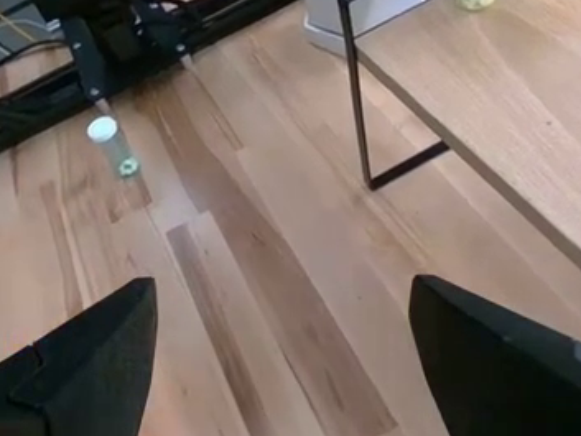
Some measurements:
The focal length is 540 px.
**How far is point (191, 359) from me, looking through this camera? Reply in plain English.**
About 38.9 cm.

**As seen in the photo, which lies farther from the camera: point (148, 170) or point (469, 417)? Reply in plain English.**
Point (148, 170), I'd say.

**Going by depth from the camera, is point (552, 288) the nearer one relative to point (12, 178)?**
yes

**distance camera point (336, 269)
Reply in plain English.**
Roughly 40.9 cm from the viewpoint.

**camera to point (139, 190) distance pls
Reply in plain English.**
49.6 cm, roughly.

